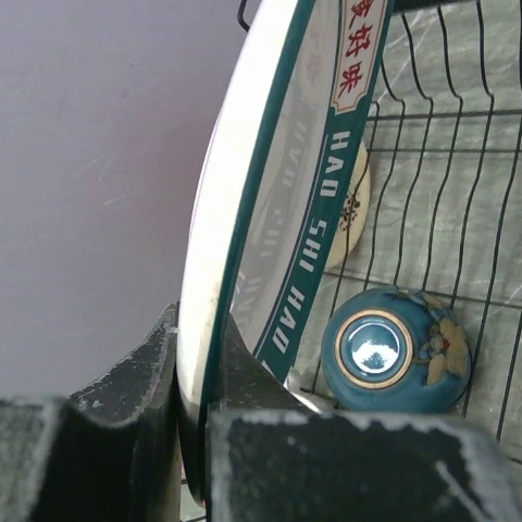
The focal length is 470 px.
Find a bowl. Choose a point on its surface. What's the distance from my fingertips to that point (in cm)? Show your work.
Where the fingertips would meet: at (204, 319), depth ≈ 14.9 cm
Bowl: at (396, 356), depth ≈ 34.8 cm
Ahead = object depth − fingertip depth = 34.8 − 14.9 = 19.9 cm
Right of the fingertips ≈ 13.4 cm
Down from the fingertips ≈ 5.1 cm
Distance = √(ahead² + right² + down²) = √(19.9² + 13.4² + 5.1²) = 24.5 cm
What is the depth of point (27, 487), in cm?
3.0
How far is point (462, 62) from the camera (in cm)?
46.3
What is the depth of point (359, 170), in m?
0.498
